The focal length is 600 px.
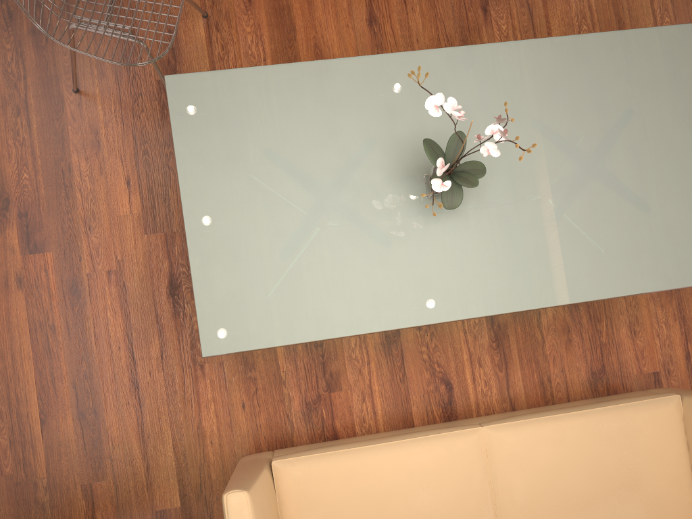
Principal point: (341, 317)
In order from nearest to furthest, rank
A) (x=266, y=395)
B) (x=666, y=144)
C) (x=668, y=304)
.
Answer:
(x=666, y=144), (x=266, y=395), (x=668, y=304)

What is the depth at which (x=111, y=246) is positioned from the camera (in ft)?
8.05

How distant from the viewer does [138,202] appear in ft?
8.12

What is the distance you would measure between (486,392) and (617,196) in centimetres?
95

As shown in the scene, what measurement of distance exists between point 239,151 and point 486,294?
0.95 meters

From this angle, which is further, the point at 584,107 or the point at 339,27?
the point at 339,27

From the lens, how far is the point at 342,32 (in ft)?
8.54

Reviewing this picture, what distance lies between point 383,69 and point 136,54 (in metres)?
1.15

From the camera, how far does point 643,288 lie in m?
2.05

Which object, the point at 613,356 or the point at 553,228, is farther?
the point at 613,356

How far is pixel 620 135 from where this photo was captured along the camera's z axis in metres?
2.08

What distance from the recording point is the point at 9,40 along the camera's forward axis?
8.11 feet

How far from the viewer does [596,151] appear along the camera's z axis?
2072 mm

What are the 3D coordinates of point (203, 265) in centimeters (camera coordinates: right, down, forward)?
(-45, -17, 193)

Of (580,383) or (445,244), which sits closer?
(445,244)

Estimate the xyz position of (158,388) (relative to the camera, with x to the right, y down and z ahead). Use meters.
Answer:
(-0.75, 0.29, 2.43)

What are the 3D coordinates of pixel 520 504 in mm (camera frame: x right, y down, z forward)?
(635, 664, 2116)

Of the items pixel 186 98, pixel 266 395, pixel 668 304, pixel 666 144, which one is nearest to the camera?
pixel 186 98

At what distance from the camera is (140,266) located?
246 centimetres

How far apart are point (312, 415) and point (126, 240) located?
105 cm

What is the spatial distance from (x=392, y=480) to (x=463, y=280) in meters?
0.73

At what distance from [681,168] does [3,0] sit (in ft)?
9.01

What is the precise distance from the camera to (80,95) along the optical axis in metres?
2.48
